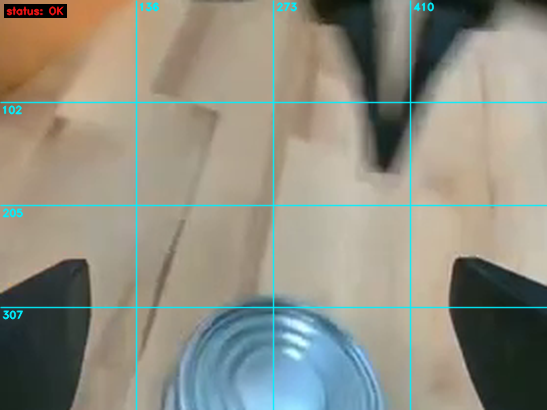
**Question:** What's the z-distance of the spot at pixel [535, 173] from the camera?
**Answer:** Roughly 0.43 m.

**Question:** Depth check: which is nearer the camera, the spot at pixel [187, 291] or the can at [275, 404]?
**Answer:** The can at [275, 404].

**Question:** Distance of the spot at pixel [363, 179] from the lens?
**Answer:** Roughly 0.38 m.

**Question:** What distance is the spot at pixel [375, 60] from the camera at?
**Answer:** Roughly 0.21 m.

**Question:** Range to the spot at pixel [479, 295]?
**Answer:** Roughly 0.10 m.

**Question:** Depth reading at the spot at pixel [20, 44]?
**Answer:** Roughly 0.32 m.

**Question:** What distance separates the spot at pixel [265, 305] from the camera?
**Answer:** Roughly 0.26 m.

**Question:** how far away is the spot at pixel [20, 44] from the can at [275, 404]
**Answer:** Roughly 0.22 m.

